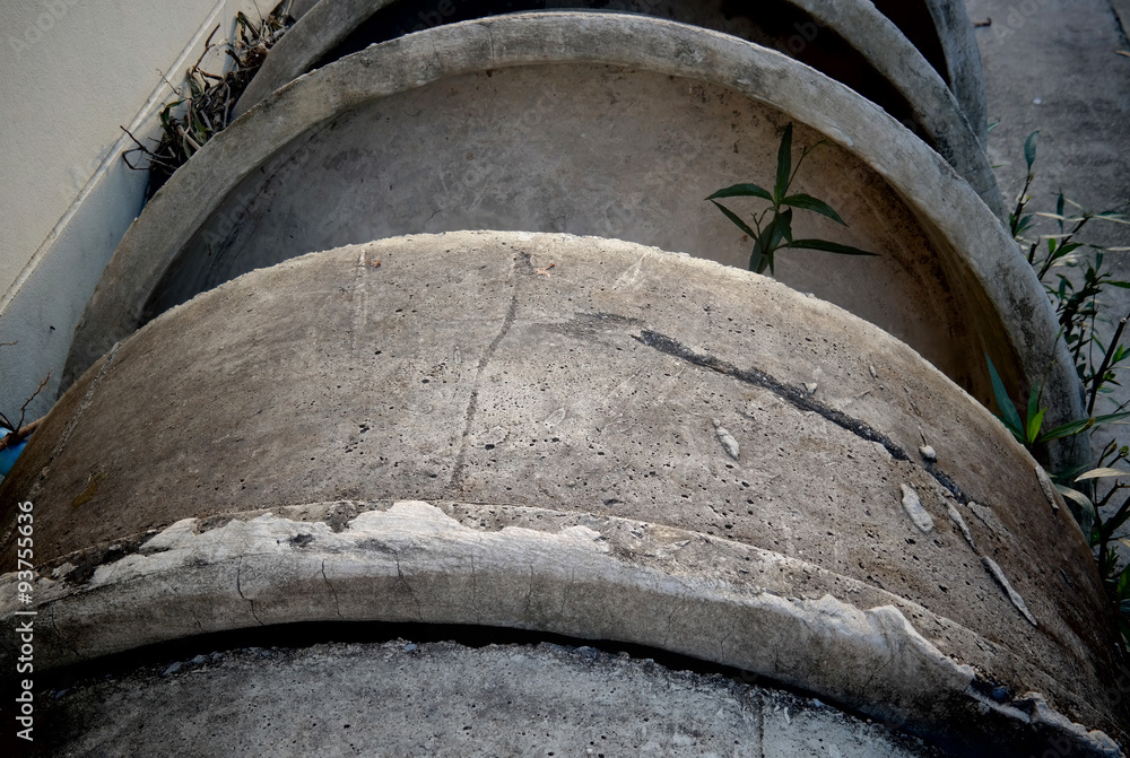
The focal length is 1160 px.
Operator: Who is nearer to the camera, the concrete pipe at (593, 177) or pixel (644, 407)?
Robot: Pixel (644, 407)
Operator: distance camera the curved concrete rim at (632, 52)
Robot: Roughly 4.0 ft
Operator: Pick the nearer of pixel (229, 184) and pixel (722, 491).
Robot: Pixel (722, 491)
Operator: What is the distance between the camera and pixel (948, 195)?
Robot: Roughly 4.0 ft
